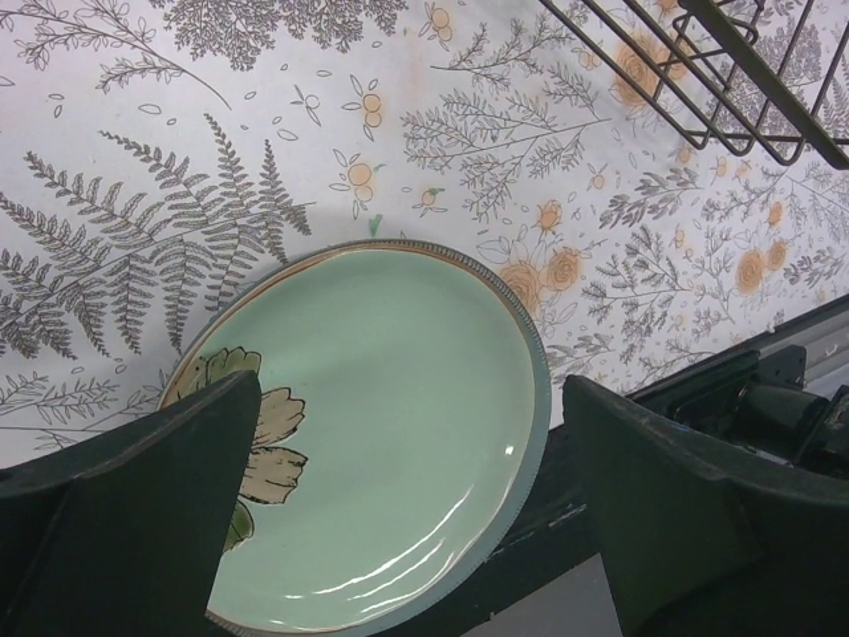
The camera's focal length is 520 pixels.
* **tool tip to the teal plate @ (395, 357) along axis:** 8cm.
